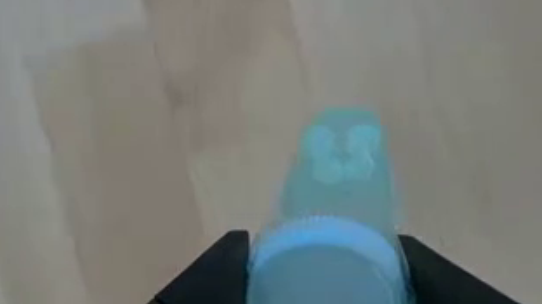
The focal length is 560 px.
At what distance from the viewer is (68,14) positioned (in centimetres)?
19.5

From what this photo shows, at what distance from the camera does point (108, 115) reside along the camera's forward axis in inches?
7.67

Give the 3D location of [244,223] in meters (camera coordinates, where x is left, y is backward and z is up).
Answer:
(0.009, -0.189, -0.024)

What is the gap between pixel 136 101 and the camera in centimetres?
19.3

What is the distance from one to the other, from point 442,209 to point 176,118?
0.302 feet

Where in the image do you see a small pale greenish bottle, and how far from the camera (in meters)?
(329, 251), 0.085 meters

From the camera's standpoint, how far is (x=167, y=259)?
0.195 meters

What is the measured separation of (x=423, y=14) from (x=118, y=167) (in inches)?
4.44

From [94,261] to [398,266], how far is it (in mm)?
142

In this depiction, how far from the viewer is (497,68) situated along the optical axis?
172 millimetres

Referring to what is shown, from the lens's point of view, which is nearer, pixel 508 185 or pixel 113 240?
pixel 508 185

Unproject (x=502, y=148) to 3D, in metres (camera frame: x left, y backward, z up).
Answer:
(-0.072, -0.173, 0.001)

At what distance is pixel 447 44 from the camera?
0.174 metres

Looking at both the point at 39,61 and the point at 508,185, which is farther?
the point at 39,61

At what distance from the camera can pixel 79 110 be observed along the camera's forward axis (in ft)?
0.645

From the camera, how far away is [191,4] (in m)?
0.187

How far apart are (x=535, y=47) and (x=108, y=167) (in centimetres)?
14.4
